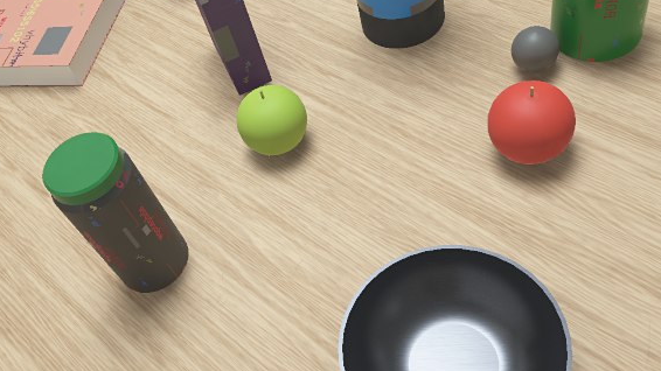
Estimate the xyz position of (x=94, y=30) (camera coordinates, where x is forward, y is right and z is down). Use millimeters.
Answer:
(821, -277, -181)

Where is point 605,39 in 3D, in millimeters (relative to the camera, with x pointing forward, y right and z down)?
(645, 244, -130)

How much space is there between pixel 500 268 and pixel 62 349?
1.214 feet

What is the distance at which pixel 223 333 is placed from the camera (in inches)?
22.87

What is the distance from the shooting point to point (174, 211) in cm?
66.6

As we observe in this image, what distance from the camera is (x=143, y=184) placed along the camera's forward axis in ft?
1.79

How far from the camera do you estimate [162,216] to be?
22.75 inches

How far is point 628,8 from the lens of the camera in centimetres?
62.0

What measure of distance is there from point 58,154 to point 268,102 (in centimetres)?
19.5

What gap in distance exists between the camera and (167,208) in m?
0.67

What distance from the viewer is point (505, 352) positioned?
52.4 cm

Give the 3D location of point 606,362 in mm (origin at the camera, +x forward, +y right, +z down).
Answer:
(512, 194, 125)

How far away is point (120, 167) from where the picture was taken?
20.32 inches

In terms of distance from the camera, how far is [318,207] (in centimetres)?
63.8
